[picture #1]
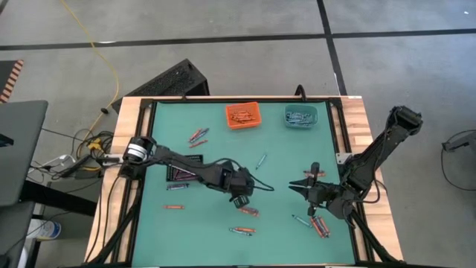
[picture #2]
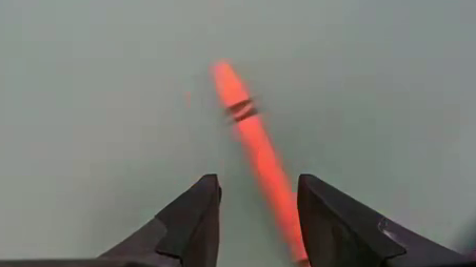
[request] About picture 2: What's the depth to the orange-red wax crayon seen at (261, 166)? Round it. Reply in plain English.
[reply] Estimated at 6 inches.
